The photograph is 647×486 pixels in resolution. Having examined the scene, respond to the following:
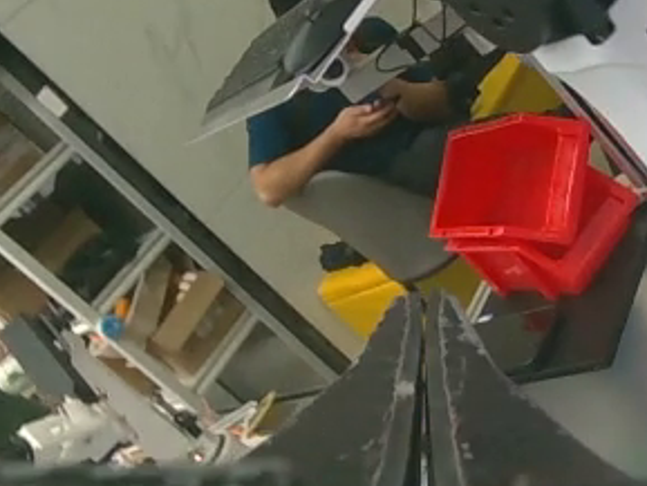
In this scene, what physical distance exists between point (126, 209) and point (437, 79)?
114.5 centimetres

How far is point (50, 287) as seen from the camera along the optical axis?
2671 millimetres

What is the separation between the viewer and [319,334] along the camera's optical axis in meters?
2.958

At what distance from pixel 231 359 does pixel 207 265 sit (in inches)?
14.39

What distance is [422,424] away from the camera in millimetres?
93

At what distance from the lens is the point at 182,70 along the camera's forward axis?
2878mm

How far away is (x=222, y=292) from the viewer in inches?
115.90

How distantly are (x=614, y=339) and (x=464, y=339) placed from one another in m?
0.688

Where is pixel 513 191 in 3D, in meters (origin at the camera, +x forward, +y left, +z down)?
(0.876, -0.195, -0.053)

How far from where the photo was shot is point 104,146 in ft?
9.063

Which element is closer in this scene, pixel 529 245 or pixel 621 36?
pixel 621 36

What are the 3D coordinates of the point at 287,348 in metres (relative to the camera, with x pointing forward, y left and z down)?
(3.055, 0.115, 0.358)

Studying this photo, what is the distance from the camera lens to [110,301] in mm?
2730

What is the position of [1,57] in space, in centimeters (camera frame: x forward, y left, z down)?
(264.4, 92.9, -54.3)

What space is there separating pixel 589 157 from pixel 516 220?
0.101m

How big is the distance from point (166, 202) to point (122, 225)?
193 millimetres

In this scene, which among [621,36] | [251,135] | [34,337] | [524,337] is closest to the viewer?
[621,36]

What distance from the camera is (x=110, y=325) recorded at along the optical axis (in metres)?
2.724

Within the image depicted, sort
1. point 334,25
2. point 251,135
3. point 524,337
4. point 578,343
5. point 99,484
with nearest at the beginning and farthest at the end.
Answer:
1. point 99,484
2. point 334,25
3. point 578,343
4. point 524,337
5. point 251,135

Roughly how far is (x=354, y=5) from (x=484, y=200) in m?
0.277

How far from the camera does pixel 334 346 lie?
2968 millimetres

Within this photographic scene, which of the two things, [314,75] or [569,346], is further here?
[569,346]

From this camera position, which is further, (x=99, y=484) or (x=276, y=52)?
(x=276, y=52)
